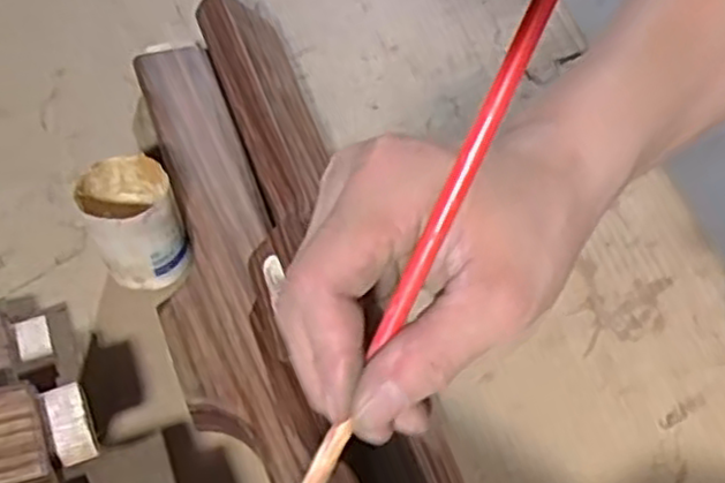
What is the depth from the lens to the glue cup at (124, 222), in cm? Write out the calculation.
Opposite edges: (112, 157), (157, 292)
True span across the view ≈ 10.0 cm
Apparent span = sqrt((157 - 112)^2 + (292 - 157)^2) = 142 px
Focal length ≈ 820 px
Distance from the camera = focal length * true span / apparent span = 820 * 10.0 / 142 = 57.7 cm
